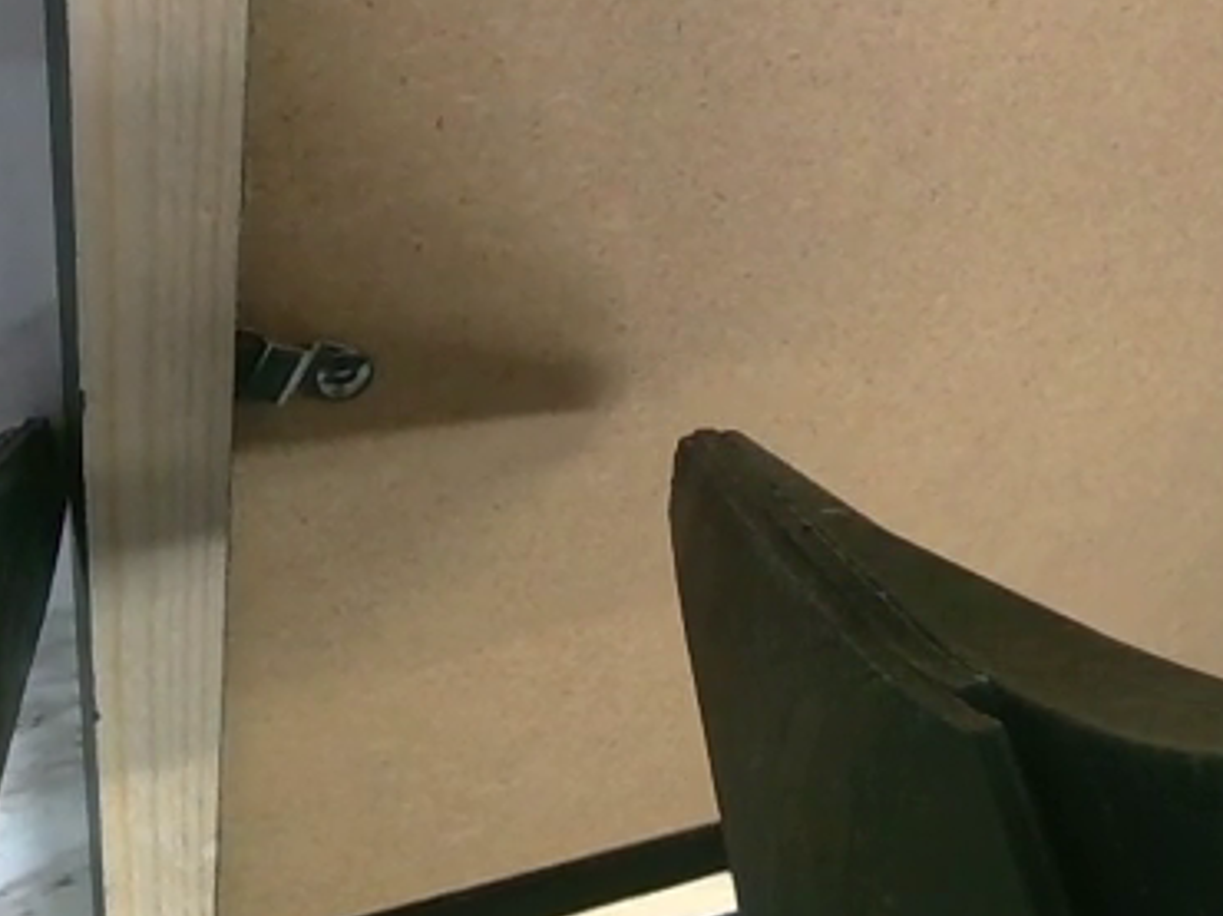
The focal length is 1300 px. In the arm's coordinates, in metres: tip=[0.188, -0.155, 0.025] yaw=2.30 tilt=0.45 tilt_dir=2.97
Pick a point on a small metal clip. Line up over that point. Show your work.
Small metal clip: pixel (328, 368)
Where the gripper would land: (343, 405)
Gap right in the image ~ -0.001 m
Gap up in the image ~ 0.006 m
Image right, in the arm's axes = (cos(yaw), sin(yaw)) = (cos(2.30), sin(2.30)) = (-0.666, 0.746)
Image up, in the arm's axes = (-sin(yaw), cos(yaw)) = (-0.746, -0.666)
Move = gap right * image right + gap up * image up = -0.001 * (-0.666, 0.746) + 0.006 * (-0.746, -0.666) = (-0.004, -0.005) m
Target = tip + move = (0.188, -0.155) + (-0.004, -0.005) = (0.184, -0.160) m
Distance to move = sqrt((-0.004)**2 + (-0.005)**2) = 0.006 m
Lined up before the move (within 0.02 m)? 0.006 < 0.02, so yes
